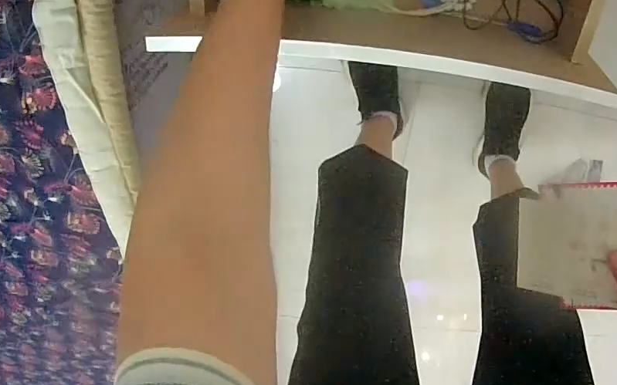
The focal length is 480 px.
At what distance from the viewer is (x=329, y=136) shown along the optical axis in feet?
2.797

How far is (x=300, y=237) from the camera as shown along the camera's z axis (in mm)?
855

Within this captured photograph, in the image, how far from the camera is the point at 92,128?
49.8cm

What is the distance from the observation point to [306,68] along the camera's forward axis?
2.905ft

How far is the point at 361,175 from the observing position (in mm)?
683

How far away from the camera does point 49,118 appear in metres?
0.484

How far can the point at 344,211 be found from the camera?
644 mm

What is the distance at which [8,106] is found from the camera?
0.478 m

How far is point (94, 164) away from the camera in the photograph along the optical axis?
20.85 inches
